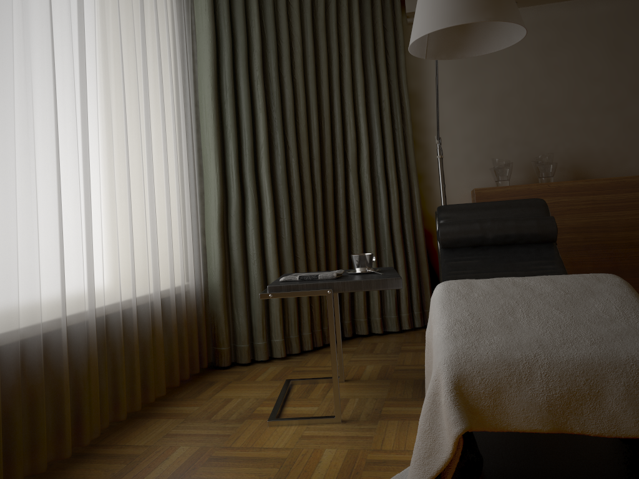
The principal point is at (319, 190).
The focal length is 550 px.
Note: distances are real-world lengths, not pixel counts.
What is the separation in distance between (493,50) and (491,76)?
169cm

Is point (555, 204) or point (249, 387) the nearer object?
point (249, 387)

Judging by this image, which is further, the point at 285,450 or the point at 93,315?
the point at 93,315

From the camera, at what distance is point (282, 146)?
10.5ft

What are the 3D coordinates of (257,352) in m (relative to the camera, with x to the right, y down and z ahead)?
(-0.34, 0.89, 3.02)

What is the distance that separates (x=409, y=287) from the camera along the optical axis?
11.9 feet

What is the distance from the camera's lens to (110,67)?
228cm

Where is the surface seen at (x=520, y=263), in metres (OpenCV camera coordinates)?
(0.96, 0.35, 2.64)

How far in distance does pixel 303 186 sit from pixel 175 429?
160 centimetres

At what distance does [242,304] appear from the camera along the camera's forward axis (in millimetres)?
3024

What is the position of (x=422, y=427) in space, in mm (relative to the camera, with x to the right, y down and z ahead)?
(278, 641, 1486)

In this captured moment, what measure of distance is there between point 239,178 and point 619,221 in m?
2.27

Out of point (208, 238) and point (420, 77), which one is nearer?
point (208, 238)

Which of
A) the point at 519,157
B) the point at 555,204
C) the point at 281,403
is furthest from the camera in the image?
the point at 519,157

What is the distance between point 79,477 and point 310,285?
3.19 ft

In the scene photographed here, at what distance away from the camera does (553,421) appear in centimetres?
136

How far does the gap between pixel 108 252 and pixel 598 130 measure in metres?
3.22

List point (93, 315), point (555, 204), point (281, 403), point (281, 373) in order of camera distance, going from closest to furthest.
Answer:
point (93, 315), point (281, 403), point (281, 373), point (555, 204)

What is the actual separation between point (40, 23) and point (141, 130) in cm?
67

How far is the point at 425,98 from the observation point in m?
4.01

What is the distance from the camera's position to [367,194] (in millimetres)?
3578

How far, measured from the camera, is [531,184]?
134 inches

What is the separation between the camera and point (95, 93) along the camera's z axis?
2149 mm
